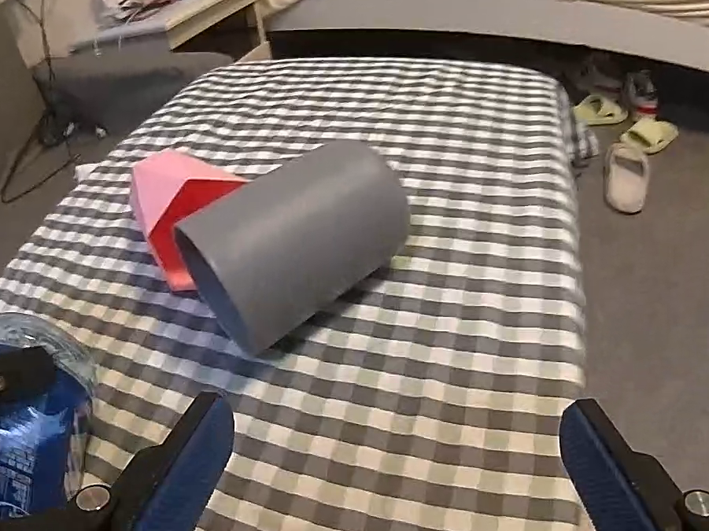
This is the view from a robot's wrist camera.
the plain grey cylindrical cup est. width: 6.8 centimeters
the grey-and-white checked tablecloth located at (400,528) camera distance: 16.4 centimeters
